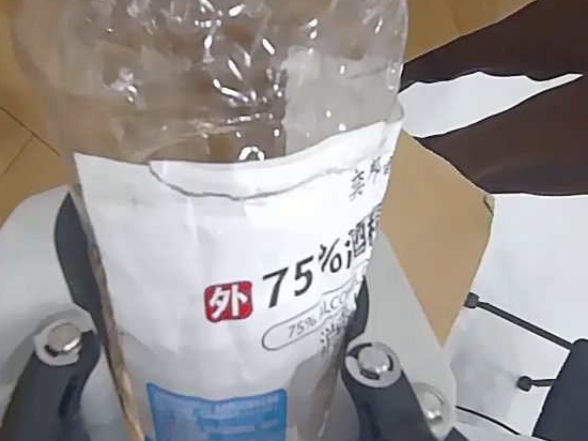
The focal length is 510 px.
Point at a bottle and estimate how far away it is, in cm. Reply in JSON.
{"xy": [210, 34], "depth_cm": 6.4}
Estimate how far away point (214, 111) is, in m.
0.066
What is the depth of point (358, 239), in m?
0.087
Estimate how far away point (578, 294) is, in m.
2.301
